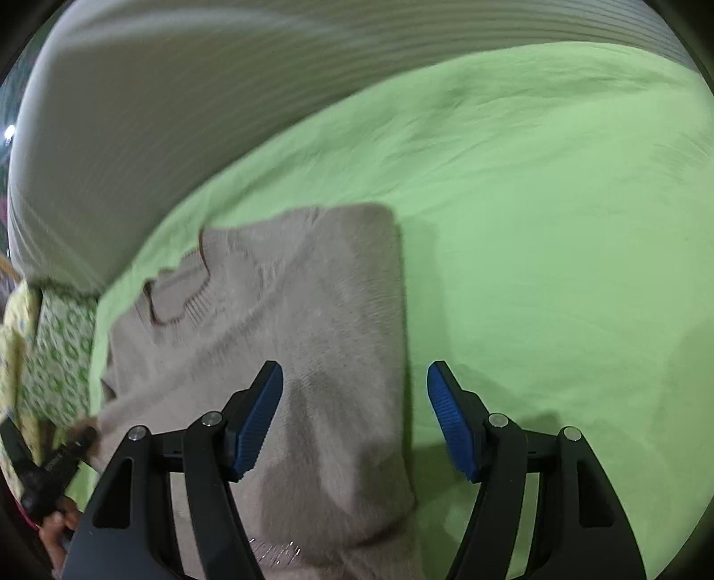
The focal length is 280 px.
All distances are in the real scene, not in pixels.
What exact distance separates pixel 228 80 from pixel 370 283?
0.206m

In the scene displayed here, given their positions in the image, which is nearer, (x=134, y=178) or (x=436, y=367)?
(x=436, y=367)

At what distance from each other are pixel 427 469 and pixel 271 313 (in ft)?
0.398

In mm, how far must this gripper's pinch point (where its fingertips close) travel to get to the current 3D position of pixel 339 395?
13

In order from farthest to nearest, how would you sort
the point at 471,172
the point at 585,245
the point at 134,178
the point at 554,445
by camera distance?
the point at 134,178 → the point at 471,172 → the point at 585,245 → the point at 554,445

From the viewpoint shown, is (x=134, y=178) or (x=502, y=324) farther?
(x=134, y=178)

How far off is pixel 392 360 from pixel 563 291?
3.46 inches

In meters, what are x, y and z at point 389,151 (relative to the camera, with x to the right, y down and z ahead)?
(0.021, -0.094, 0.156)

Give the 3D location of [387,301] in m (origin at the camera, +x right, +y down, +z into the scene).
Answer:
(0.015, 0.001, 0.135)

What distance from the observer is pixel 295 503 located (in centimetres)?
11.5

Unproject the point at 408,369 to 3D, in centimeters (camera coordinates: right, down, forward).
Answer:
(2.6, 3.5, 13.5)

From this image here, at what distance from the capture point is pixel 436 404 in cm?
10.0

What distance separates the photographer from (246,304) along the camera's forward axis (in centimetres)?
16.8

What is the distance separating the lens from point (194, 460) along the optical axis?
0.177ft

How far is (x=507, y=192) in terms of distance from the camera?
12.7 cm

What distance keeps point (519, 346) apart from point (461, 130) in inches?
5.44

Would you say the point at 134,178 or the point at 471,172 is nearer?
the point at 471,172

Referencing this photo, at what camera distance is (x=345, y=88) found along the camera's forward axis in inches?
7.00

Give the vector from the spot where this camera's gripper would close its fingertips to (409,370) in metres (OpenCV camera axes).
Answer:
(0.026, -0.001, 0.005)

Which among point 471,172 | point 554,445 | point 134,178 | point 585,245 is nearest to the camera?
point 554,445

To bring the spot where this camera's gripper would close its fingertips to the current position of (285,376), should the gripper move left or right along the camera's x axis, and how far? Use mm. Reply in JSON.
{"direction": "left", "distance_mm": 39}

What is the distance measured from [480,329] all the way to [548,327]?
0.108 ft

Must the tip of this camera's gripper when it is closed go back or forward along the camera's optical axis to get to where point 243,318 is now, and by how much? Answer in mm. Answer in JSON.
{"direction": "forward", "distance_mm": 37}

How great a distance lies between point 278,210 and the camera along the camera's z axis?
179 mm

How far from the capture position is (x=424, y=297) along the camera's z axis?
139 mm

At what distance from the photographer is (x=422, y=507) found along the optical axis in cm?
11.0

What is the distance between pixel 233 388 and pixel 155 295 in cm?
17.1
